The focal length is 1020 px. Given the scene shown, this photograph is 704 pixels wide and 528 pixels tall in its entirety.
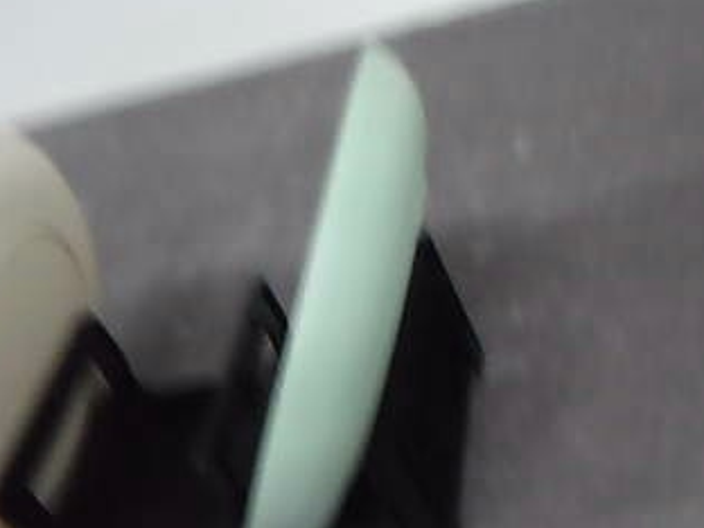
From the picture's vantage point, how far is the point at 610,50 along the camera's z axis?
634 millimetres

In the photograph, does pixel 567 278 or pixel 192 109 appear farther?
pixel 192 109

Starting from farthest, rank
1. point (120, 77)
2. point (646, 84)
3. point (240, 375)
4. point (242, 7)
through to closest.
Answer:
1. point (120, 77)
2. point (242, 7)
3. point (646, 84)
4. point (240, 375)

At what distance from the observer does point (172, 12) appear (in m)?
0.809

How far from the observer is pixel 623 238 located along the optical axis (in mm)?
497

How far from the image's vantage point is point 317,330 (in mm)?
293

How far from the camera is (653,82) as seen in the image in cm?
59.0

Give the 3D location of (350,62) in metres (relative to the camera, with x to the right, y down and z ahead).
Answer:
(0.000, -0.145, 0.764)

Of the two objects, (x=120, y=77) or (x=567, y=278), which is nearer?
(x=567, y=278)

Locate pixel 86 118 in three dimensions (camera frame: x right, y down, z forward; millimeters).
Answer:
(-209, -114, 862)

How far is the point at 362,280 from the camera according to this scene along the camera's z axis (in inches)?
11.80

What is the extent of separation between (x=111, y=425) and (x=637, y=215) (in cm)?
27.6

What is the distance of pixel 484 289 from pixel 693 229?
4.18 inches

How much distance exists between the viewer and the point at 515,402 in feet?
1.443

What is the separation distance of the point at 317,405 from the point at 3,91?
66.7 centimetres

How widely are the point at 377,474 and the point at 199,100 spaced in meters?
0.515

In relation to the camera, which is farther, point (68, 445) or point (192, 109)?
point (192, 109)

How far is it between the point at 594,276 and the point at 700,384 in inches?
3.63

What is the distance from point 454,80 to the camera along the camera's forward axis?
0.680 metres

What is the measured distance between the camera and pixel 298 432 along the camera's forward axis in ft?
0.974

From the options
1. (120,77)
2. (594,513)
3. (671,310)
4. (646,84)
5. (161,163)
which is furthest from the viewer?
(120,77)

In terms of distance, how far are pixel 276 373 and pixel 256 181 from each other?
9.62 inches

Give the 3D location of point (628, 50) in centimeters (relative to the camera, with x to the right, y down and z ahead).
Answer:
(16.9, -13.0, 62.6)
